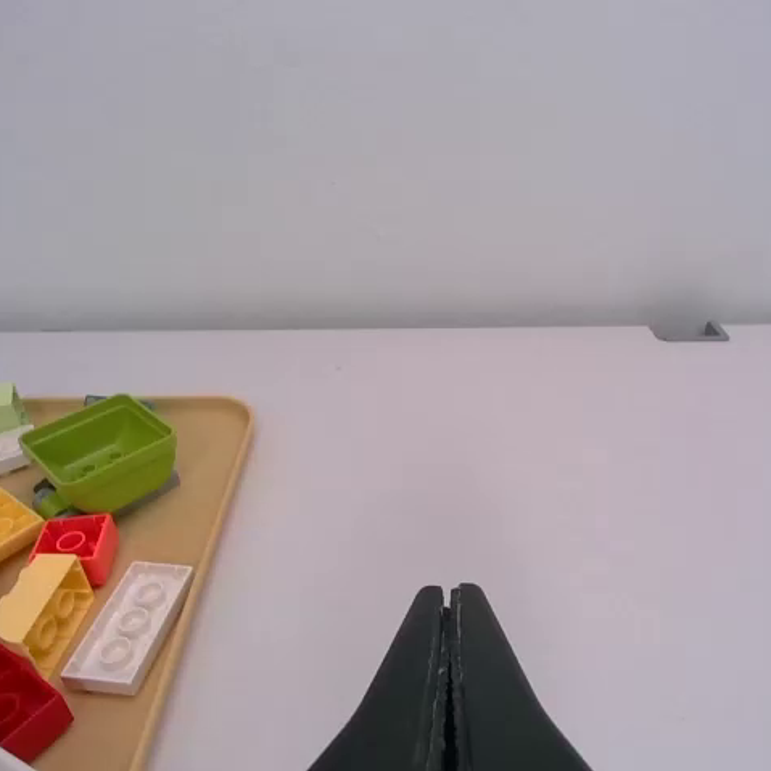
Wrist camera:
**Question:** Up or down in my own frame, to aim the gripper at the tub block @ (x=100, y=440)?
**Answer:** Down.

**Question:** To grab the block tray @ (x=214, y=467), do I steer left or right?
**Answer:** Left.

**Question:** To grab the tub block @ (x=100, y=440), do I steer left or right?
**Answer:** Left.

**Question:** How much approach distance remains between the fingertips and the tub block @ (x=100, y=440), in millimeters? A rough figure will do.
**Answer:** 261 millimeters.

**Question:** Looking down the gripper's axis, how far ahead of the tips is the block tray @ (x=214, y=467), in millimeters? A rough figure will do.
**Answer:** 266 millimeters.

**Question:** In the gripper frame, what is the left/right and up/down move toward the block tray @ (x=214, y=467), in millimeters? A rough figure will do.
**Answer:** Left 145 millimeters, down 145 millimeters.

